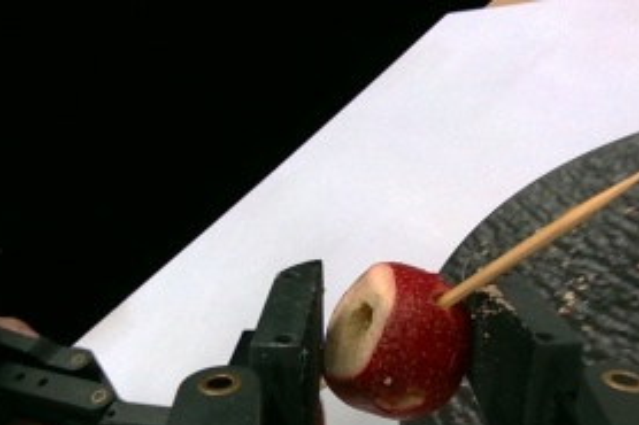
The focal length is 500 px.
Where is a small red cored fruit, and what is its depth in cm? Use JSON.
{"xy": [396, 348], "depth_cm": 8.6}
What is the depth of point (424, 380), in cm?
8.6
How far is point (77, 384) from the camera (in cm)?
17.7
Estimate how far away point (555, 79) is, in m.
0.33
